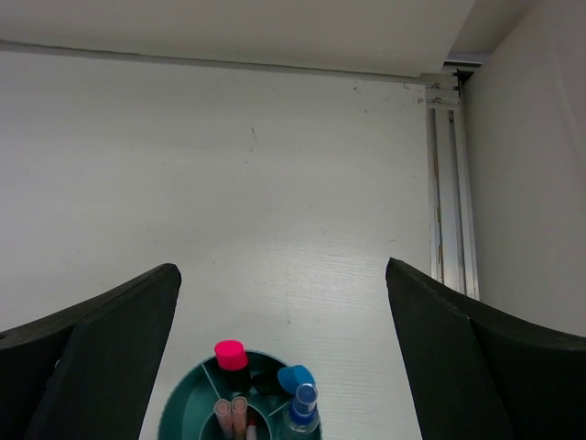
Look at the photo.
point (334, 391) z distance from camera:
421 millimeters
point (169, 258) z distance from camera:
477 millimeters
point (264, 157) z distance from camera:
531 millimeters
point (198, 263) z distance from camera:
475 millimeters
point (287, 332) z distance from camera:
444 millimeters
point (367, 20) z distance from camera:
507 millimeters
